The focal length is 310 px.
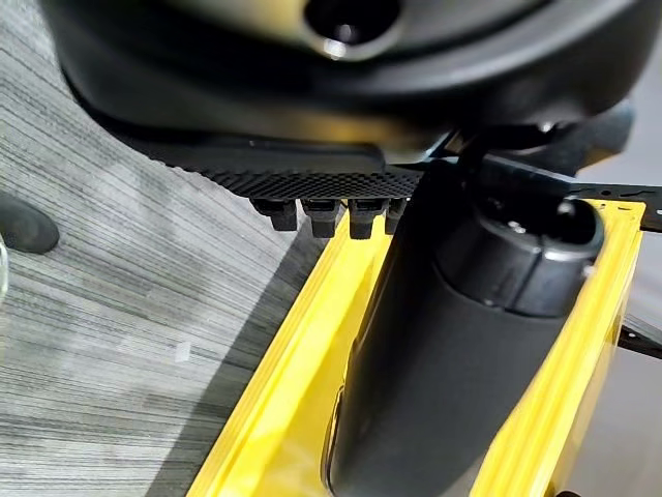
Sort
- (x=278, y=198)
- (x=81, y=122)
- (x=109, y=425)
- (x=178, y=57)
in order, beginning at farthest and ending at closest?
(x=109, y=425) → (x=81, y=122) → (x=278, y=198) → (x=178, y=57)

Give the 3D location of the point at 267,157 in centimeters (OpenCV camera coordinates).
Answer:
(-1.6, -2.2, 6.5)

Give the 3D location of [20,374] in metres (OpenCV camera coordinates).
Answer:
(-0.491, 0.164, 0.462)

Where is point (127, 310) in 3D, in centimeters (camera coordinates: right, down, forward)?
(-37.6, 7.9, 53.8)

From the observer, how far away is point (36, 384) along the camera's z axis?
47.9 cm

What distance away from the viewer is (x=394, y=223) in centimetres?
18.1

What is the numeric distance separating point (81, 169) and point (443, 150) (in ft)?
1.884

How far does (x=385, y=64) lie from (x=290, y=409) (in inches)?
24.52

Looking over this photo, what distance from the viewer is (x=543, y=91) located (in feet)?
0.151

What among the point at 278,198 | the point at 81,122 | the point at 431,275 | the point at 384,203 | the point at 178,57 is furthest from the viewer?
the point at 81,122

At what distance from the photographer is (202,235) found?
1.924 feet

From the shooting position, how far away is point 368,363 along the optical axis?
8.9cm

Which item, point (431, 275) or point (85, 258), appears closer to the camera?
point (431, 275)

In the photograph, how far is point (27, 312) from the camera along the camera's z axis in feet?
1.484

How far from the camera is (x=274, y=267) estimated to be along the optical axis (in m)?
0.716

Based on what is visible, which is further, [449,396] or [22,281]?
[22,281]

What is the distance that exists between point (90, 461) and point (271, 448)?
1.058 ft

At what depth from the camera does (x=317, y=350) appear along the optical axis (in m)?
0.594

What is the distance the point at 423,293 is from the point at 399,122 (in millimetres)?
36

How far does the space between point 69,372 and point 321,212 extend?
574 millimetres

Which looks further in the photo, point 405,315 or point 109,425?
point 109,425

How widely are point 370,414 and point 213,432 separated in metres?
0.776

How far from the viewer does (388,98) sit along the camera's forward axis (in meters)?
0.050
